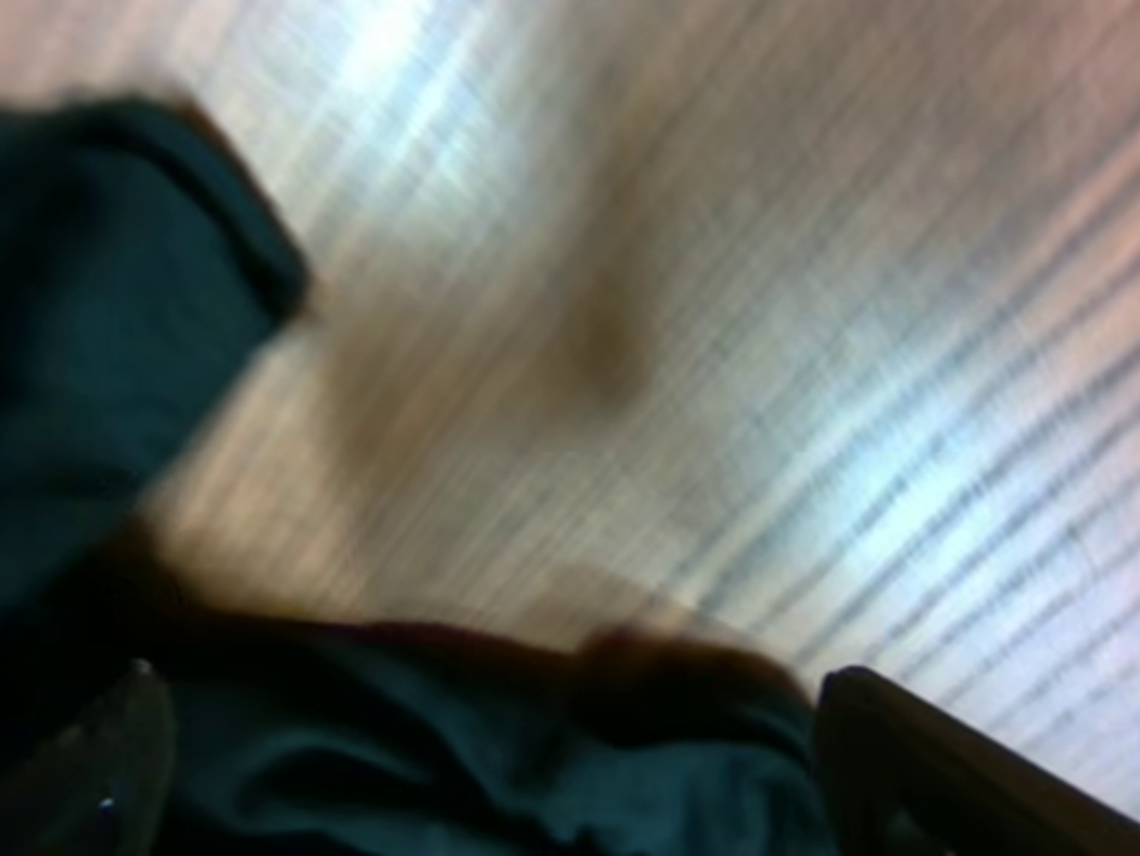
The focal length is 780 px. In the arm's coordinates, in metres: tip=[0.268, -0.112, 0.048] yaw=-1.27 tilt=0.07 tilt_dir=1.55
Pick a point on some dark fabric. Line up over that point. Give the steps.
Dark fabric: pixel (13, 280)
Where the gripper would land: (513, 484)
Error right in the picture ≈ -0.090 m
Error up in the picture ≈ 0.036 m
Picture right, in the arm's axes = (cos(yaw), sin(yaw)) = (cos(-1.27), sin(-1.27)) = (0.296, -0.955)
Picture up, in the arm's axes = (-sin(yaw), cos(yaw)) = (0.955, 0.296)
Move = error right × picture right + error up × picture up = -0.090 × (0.296, -0.955) + 0.036 × (0.955, 0.296) = (0.008, 0.097) m
Goal = tip + move = (0.268, -0.112) + (0.008, 0.097) = (0.276, -0.015) m
Distance to move = √(0.008² + 0.097²) = 0.097 m
Lined up before moving (within 0.02 m)? 0.097 ≥ 0.02, so no
